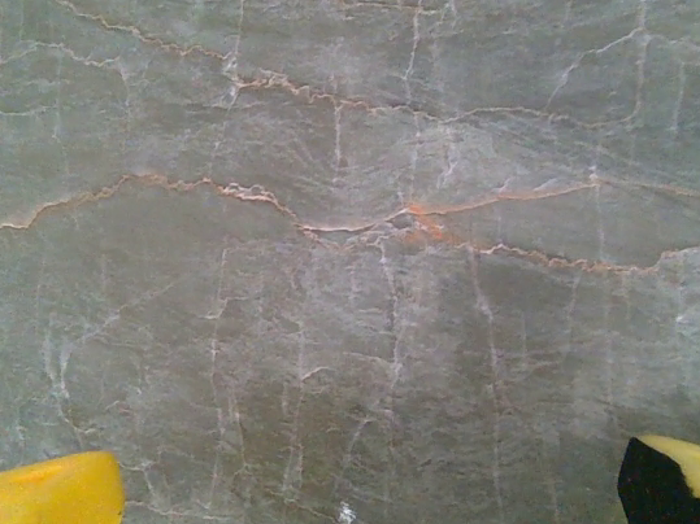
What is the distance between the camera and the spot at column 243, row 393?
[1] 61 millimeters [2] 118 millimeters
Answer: [2]
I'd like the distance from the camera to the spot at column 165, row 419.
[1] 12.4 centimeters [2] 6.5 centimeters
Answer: [1]
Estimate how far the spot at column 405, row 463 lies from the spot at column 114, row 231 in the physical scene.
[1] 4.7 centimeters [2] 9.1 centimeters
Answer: [2]
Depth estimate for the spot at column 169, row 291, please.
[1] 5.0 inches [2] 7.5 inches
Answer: [1]
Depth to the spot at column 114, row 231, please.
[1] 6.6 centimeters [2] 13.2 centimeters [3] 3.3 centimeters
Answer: [2]
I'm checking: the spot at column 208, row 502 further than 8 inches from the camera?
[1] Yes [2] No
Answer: [2]
